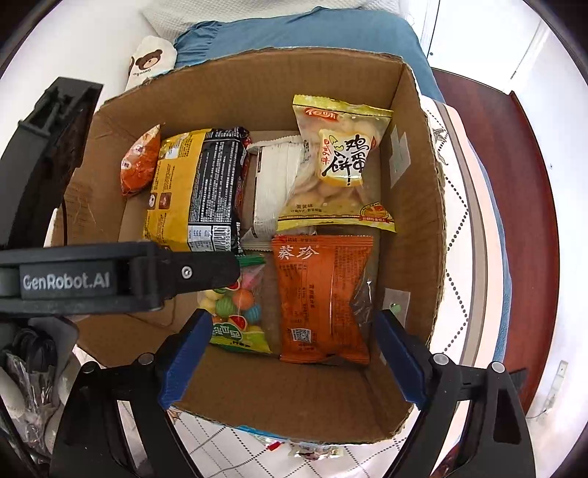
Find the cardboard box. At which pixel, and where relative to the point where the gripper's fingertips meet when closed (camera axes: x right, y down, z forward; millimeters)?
(411, 228), offset (73, -49, -2)

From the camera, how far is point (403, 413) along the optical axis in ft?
0.274

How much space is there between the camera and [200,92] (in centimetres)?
16.5

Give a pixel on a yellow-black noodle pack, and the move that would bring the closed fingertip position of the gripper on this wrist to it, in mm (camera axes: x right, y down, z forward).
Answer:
(194, 191), offset (-92, -90, 64)

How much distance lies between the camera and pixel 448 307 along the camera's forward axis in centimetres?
16.4

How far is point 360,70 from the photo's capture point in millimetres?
129

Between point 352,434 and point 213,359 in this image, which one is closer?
point 352,434

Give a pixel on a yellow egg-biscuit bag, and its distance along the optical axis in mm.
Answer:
[341,165], 144 mm

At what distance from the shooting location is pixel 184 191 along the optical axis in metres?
0.193

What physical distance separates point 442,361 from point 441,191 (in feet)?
0.266

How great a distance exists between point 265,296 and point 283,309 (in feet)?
0.071

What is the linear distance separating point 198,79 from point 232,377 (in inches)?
9.81

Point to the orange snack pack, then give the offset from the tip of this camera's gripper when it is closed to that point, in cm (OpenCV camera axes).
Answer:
(323, 294), offset (2.1, -0.3, 3.4)

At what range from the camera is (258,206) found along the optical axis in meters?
0.185

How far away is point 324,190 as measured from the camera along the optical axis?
152mm

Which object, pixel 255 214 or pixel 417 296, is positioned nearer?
pixel 417 296

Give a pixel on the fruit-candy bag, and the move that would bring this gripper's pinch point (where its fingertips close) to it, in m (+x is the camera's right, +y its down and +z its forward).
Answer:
(235, 312), offset (-0.047, 0.015, 0.046)

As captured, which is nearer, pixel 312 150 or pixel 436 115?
pixel 312 150

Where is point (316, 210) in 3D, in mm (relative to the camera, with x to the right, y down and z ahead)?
(17, -27, 161)

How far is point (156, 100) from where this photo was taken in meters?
0.166

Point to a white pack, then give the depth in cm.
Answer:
(275, 187), 18.4 cm

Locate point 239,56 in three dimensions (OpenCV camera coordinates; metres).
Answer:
(-0.042, -0.151, 0.127)

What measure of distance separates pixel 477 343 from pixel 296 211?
0.210 meters
